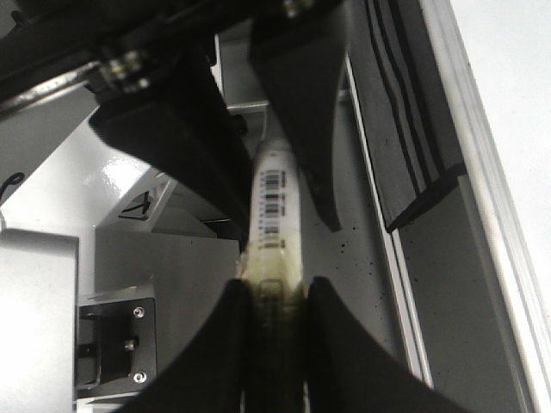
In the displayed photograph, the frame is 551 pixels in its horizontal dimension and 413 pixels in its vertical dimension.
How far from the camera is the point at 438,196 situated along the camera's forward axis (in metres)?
0.483

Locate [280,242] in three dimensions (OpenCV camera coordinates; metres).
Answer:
(0.000, 0.012, 0.110)

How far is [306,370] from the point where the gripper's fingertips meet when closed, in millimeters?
20

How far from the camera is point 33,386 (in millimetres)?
114

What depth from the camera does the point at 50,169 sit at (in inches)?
17.85

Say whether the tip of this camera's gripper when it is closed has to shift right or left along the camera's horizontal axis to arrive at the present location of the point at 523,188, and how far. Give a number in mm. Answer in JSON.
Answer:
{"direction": "right", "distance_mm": 148}

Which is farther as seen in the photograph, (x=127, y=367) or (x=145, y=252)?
(x=145, y=252)

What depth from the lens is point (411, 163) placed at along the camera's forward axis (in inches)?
19.99

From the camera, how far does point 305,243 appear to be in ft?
3.724

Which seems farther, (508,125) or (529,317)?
(508,125)

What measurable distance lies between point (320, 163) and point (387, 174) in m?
0.531

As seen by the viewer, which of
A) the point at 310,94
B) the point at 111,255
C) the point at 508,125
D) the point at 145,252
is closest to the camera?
the point at 310,94

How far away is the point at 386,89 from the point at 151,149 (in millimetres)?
515

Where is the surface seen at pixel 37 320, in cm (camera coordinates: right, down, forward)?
(-6.7, 3.4, 11.9)

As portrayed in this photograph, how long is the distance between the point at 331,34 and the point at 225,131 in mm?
46

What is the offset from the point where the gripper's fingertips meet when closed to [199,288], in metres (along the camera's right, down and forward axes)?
(-0.130, 0.116, 0.567)

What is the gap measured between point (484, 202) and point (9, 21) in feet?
0.859

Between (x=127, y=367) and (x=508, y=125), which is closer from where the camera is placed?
(x=508, y=125)

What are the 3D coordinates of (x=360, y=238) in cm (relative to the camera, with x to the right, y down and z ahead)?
(21.9, 11.1, 113.4)

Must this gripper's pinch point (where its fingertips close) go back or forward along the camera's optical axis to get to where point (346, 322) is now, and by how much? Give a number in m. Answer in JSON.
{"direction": "back", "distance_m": 0.028}

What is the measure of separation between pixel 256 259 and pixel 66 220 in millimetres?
422

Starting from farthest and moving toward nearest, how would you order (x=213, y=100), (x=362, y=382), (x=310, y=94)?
(x=213, y=100) > (x=310, y=94) > (x=362, y=382)

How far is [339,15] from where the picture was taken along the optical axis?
84mm

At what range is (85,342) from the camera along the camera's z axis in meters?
0.281

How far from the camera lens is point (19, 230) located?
0.399 feet

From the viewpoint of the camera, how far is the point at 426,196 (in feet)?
1.605
